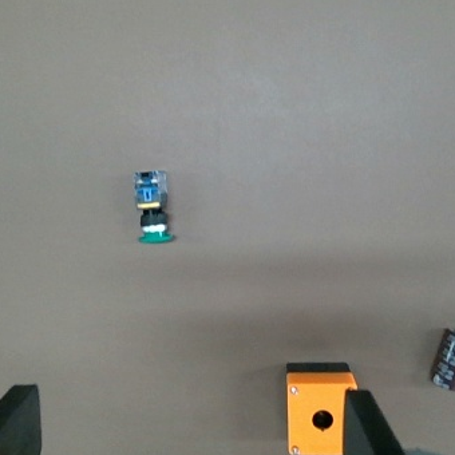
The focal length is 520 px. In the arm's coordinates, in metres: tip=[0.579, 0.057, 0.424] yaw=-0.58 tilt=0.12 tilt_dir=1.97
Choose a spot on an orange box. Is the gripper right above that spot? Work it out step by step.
Orange box: pixel (317, 386)
Spot straight below the gripper: (254, 246)
Error right in the image ≈ 0.068 m
Error up in the image ≈ -0.140 m
Image right, in the arm's axes = (cos(yaw), sin(yaw)) = (cos(-0.58), sin(-0.58)) = (0.836, -0.548)
Image up, in the arm's axes = (-sin(yaw), cos(yaw)) = (0.548, 0.836)
Move = error right × image right + error up × image up = 0.068 × (0.836, -0.548) + (-0.140) × (0.548, 0.836) = (-0.020, -0.154) m
Goal = tip + move = (0.579, 0.057) + (-0.020, -0.154) = (0.559, -0.097) m
Length of the move = √((-0.020)² + (-0.154)²) = 0.155 m
Lined up (within 0.02 m)? 0.155 ≥ 0.02, so no
